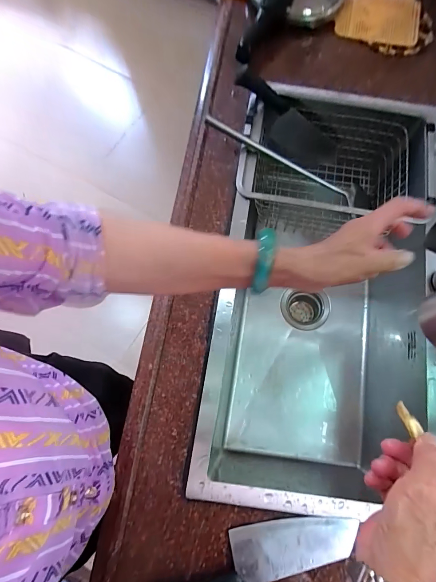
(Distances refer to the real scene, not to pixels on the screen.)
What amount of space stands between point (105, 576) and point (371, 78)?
0.944m

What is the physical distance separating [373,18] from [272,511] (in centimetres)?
92.2

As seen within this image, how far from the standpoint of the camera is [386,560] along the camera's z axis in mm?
167

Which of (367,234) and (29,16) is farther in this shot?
(29,16)

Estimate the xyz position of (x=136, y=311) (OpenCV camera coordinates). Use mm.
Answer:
(-301, 86, 1198)

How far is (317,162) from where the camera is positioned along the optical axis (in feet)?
2.326

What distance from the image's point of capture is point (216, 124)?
0.540 m

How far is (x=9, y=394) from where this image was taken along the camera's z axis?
0.216 meters

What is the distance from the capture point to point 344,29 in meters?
0.664

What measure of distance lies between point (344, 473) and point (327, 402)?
0.448ft

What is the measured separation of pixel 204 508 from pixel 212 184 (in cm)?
50.3

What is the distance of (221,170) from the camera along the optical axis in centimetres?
56.8

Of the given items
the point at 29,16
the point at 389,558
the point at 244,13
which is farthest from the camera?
the point at 29,16

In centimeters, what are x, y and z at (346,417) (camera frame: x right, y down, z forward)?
(27.2, 26.9, 59.3)

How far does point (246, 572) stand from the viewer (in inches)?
13.42

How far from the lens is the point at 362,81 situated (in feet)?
2.151

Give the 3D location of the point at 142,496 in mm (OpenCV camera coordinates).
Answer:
(-99, 272, 387)

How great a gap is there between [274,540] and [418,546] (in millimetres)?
257

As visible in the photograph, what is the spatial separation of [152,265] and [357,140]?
0.575m

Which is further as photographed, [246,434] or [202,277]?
[246,434]

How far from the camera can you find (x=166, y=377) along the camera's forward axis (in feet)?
1.449

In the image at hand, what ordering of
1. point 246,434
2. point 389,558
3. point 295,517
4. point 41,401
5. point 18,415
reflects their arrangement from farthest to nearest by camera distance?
1. point 246,434
2. point 295,517
3. point 41,401
4. point 18,415
5. point 389,558
